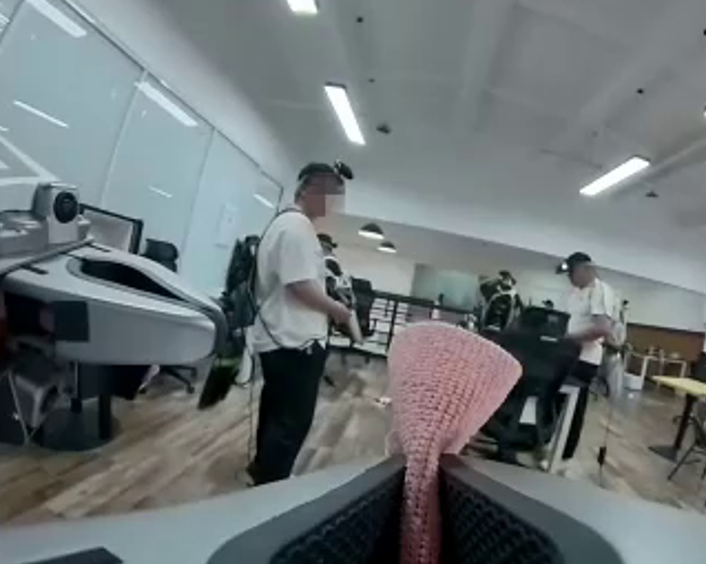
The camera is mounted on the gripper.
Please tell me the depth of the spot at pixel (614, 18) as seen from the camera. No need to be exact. 1.8 m.
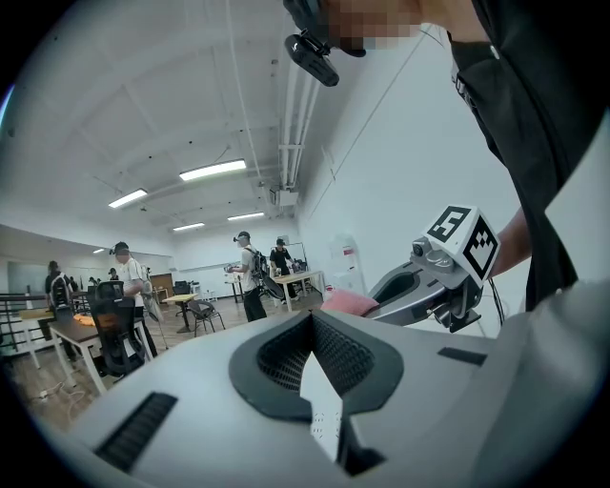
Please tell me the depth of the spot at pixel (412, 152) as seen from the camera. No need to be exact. 0.7 m.
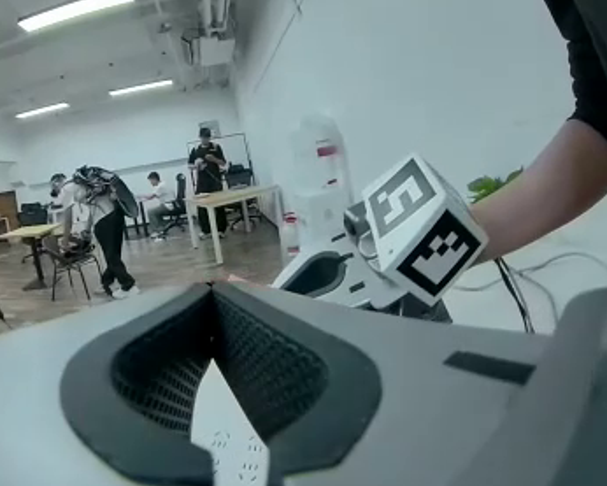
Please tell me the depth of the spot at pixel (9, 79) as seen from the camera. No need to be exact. 2.0 m.
